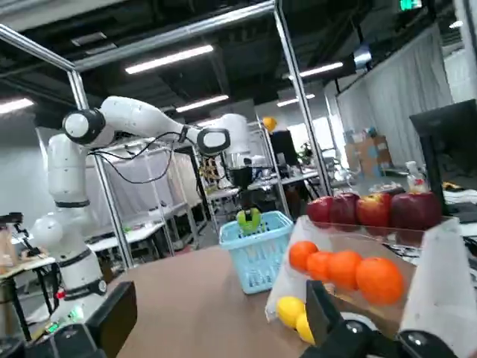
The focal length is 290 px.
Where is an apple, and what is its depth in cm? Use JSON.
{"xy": [318, 209], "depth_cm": 69.2}
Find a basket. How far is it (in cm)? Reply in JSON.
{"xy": [257, 251], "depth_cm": 84.7}
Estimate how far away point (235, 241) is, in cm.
83.7
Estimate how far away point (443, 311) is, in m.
0.45
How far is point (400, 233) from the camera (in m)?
0.49
